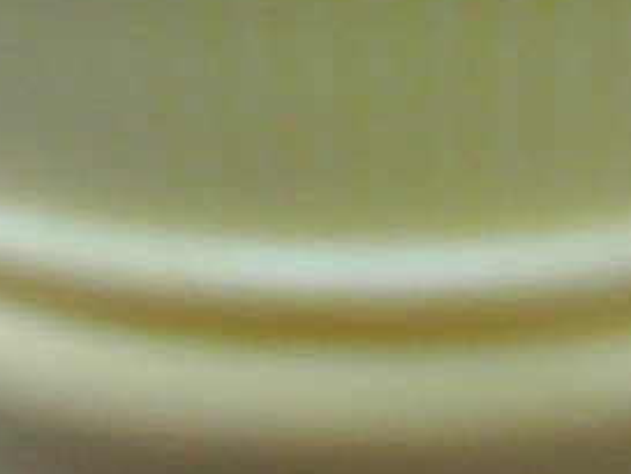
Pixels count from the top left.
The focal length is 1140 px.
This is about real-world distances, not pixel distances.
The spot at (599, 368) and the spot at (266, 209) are 48 mm apart.
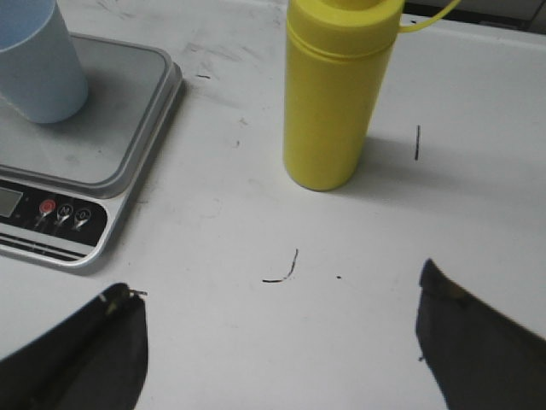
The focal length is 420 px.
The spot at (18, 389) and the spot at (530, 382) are 82 mm apart.
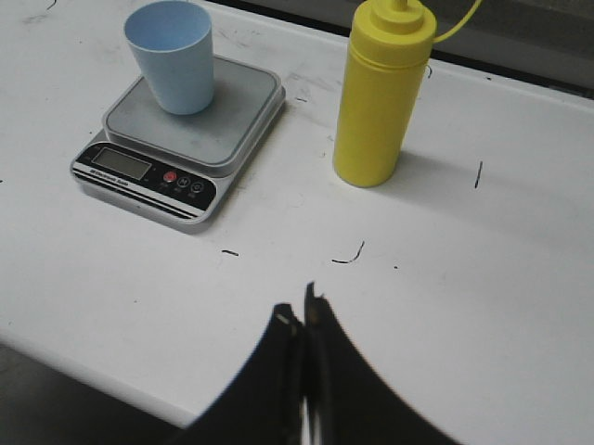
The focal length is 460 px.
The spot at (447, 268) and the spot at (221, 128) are 247 mm apart.
